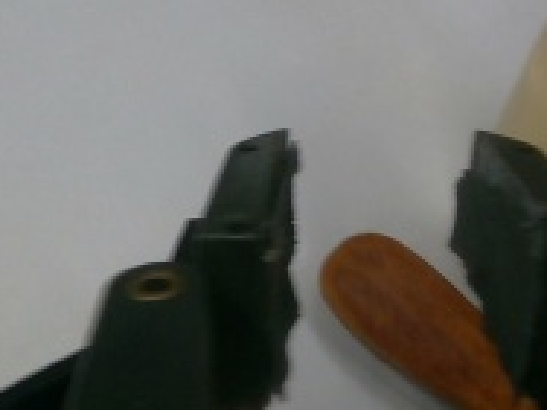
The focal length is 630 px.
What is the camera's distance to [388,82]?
0.791 feet

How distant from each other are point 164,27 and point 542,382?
212 mm

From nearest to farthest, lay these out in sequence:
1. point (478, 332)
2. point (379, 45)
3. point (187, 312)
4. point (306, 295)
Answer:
1. point (187, 312)
2. point (478, 332)
3. point (306, 295)
4. point (379, 45)

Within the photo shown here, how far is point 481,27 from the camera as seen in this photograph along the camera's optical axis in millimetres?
259

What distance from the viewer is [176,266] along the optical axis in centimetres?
7.7

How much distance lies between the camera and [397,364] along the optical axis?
17.3cm

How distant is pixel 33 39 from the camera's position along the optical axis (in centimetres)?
24.8

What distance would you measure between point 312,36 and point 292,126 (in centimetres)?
4.8

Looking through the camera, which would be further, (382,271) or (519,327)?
(382,271)

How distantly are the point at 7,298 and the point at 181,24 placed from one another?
0.12 metres

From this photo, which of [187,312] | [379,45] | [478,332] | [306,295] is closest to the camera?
[187,312]

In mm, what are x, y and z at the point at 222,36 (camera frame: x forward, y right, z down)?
(252, -20, -68)

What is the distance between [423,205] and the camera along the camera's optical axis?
0.21 m

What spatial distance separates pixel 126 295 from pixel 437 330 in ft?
0.39

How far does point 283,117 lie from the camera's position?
0.23 m

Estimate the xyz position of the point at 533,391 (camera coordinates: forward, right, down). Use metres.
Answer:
(0.081, 0.034, 0.024)

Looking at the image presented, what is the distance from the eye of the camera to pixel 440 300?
0.17 meters

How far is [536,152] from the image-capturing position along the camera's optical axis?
0.09m

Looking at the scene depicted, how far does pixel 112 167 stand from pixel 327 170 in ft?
0.24

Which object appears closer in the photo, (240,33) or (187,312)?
(187,312)

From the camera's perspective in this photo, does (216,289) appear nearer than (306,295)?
Yes

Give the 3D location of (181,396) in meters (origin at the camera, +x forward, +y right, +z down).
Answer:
(0.058, -0.008, 0.017)

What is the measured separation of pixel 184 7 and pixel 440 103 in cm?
11.2
